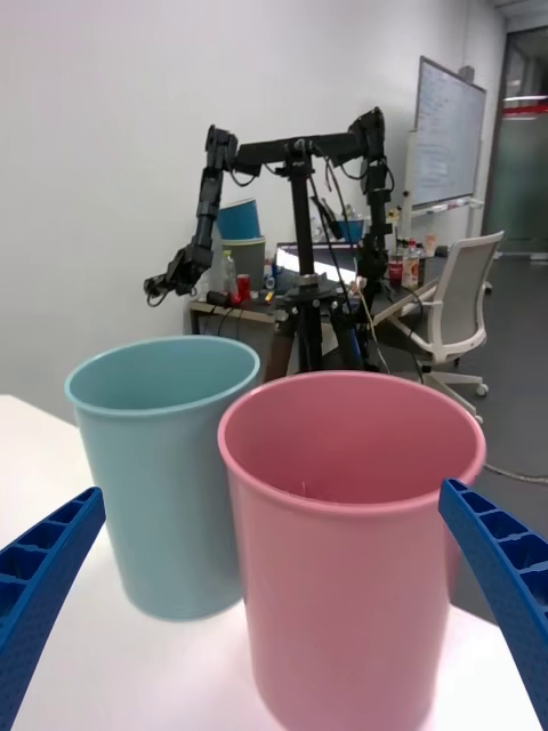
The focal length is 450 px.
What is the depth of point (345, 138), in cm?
79.9
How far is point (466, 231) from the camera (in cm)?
493.7
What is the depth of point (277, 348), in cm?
87.5
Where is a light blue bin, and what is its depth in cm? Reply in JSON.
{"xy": [159, 480], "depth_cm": 34.2}
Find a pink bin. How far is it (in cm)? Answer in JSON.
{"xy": [344, 570], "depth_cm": 23.1}
